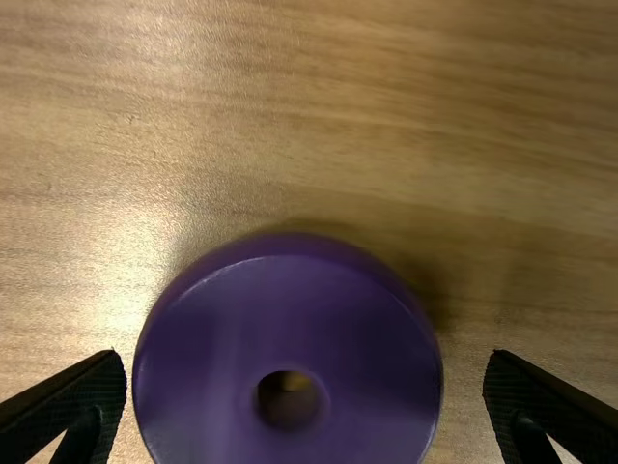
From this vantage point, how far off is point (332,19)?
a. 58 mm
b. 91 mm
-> b
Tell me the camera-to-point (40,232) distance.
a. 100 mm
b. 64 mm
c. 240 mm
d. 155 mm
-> a
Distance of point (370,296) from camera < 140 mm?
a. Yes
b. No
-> a
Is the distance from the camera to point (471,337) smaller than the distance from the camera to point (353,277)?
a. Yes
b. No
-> b
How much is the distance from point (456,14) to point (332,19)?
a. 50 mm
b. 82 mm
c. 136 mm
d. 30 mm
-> d
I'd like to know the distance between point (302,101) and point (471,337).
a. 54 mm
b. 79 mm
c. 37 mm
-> b
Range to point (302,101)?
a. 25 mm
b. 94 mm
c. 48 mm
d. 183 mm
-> b
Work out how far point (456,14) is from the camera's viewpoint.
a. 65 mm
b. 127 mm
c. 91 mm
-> c
